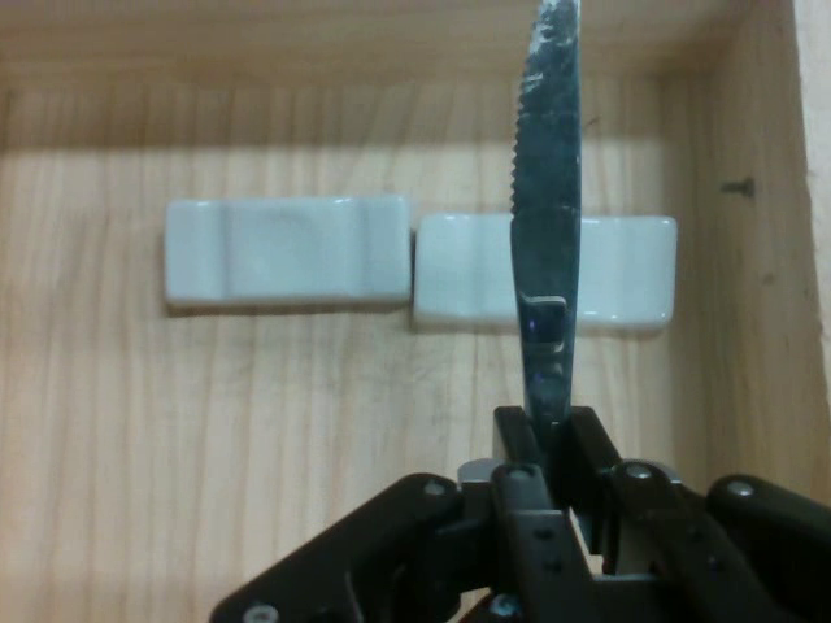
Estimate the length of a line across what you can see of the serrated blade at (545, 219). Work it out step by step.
True span ≈ 1.4 cm
Opposite edges: (513, 219), (579, 221)
Span in the image = sqrt((579 - 513)^2 + (221 - 219)^2) = 66 px
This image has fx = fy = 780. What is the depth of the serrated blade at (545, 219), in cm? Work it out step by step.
Depth = focal length * true span / span in the image = 780 * 1.4 / 66 = 16.5 cm
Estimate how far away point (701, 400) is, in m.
0.33
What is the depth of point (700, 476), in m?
0.32
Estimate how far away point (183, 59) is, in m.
0.35
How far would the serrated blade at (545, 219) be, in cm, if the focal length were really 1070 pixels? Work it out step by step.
Depth = focal length * true span / span in the image = 1070 * 1.4 / 66 = 22.7 cm
